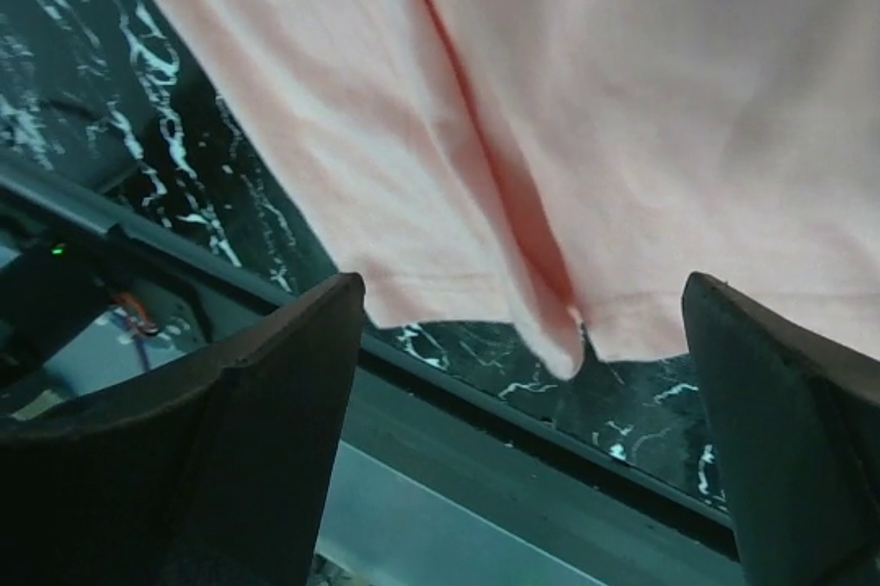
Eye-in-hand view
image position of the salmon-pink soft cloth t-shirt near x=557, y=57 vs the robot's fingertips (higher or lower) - higher
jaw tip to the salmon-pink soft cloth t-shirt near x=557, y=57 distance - 6.5 cm
